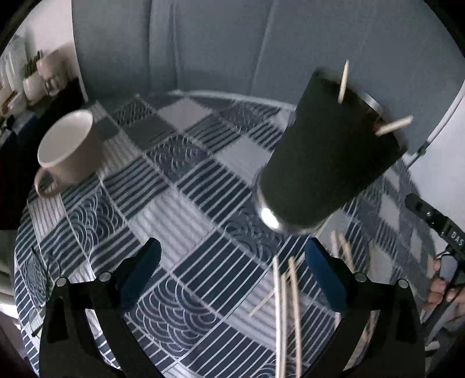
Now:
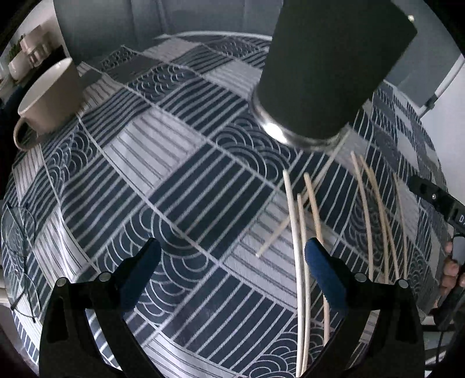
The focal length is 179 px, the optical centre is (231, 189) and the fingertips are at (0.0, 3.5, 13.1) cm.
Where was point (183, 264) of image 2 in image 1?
[198, 319]
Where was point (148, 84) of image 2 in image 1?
[165, 158]
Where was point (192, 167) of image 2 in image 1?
[205, 251]
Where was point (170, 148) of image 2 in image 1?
[187, 231]
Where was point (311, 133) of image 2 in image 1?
[302, 221]
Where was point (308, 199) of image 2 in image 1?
[290, 276]
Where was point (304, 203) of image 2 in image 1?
[287, 278]
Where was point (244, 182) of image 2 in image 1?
[244, 264]
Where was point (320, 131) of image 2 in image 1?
[310, 218]
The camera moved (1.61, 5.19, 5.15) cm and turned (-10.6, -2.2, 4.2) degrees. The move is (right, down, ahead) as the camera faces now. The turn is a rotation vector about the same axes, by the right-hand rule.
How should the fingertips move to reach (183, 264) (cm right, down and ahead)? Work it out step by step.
Same point in image 1: (198, 319)
Lens distortion: significant, but it mostly cancels in the depth
Corrected for the turn = (198, 319) rotated by (10.6, 2.2, -4.2) degrees = (216, 275)
Parallax in x = 216 - 183 = 33 px
Pixels from centre = 216 - 231 = -15 px
Depth = (focal length * move right - pixels from centre * move ahead) / parallax = (179 * 1.61 - (-15) * 5.15) / 33 = (288.19 - (-77.25)) / 33 = 365.44 / 33 = 11.1 cm
Right of the camera: about -3.3 cm
Down from the camera: about 5.1 cm
From the fingertips = (right, down, depth) - fingertips = (-3.3, 5.1, 11.1) - (0.0, 3.5, 13.1) = (-3.3, 1.6, -2.0) cm
Between the fingers? maybe
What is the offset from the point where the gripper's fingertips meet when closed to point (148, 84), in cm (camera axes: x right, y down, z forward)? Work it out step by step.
Same point in image 1: (165, 158)
Lens distortion: too large to triangulate
Estimated depth: about 18.1 cm
Right of the camera: about -10.4 cm
Down from the camera: about -13.3 cm
From the fingertips = (right, down, depth) - fingertips = (-10.4, -13.3, 18.1) - (0.0, 3.5, 13.1) = (-10.4, -16.8, 5.0) cm
Between the fingers? no
